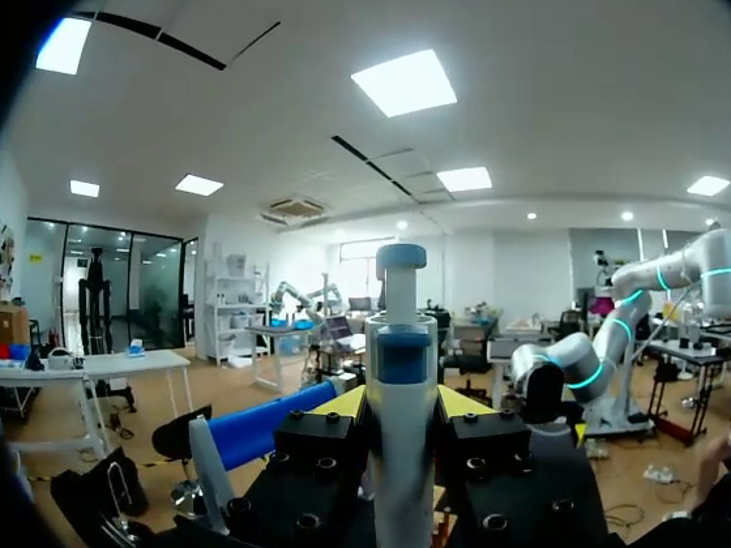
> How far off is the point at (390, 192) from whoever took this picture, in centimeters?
~381.6 cm
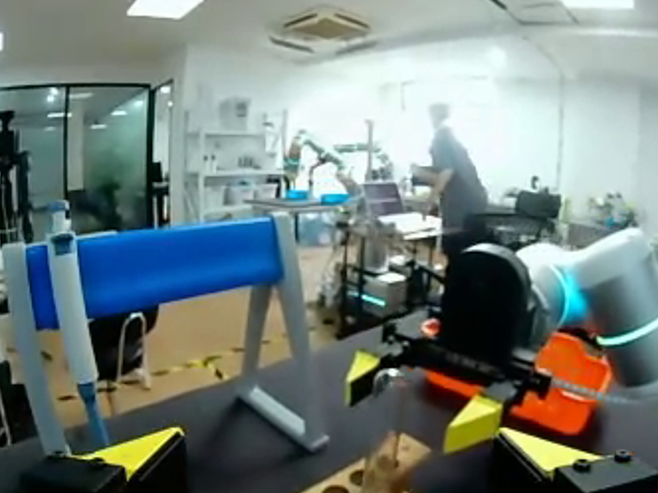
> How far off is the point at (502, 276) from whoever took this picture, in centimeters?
~29.9 cm
